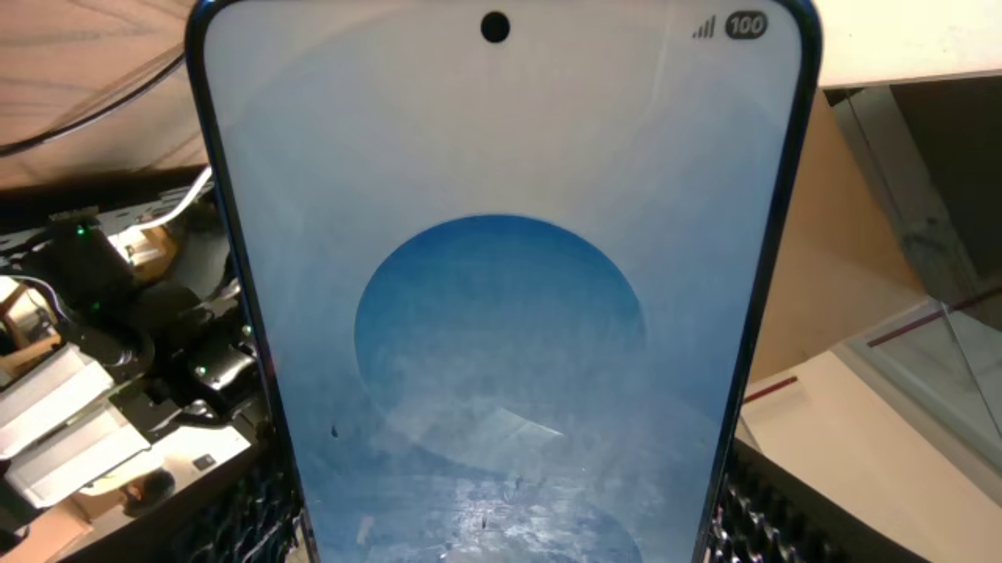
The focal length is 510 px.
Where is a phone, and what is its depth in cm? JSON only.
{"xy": [506, 163], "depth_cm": 6.8}
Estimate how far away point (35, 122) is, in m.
0.321
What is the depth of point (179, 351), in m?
0.408
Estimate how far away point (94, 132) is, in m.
0.371
